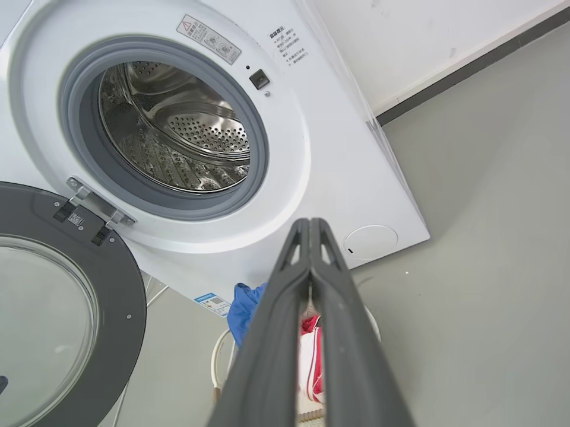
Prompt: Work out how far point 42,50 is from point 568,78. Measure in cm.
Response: 108.8 centimeters

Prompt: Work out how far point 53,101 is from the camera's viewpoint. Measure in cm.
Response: 47.1 centimeters

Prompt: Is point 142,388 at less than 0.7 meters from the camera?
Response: no

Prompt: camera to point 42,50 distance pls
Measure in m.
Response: 0.413 meters

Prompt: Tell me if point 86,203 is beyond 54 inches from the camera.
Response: no

